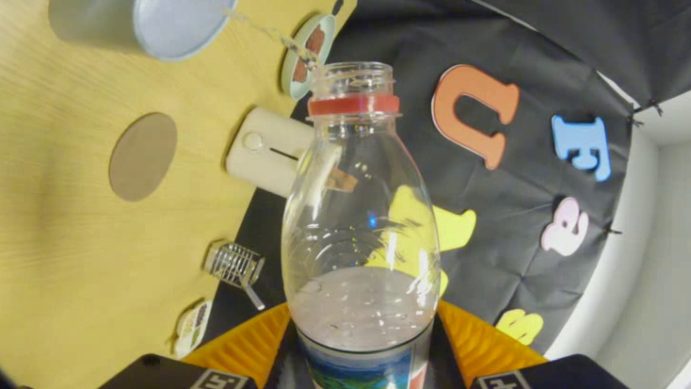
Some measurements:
I'd like to know the distance between the thin stream near (268, 31) and the round brown coaster near (141, 157).
Around 0.301 m.
What's the camera's distance to the surface at (529, 38)?
0.886 m.
I'd like the distance from the camera to the cream box near (267, 152).
Depth: 0.462 m.
In terms of depth, which comes first from the camera: the surface at (369, 210) or the round brown coaster near (141, 157)?
the surface at (369, 210)
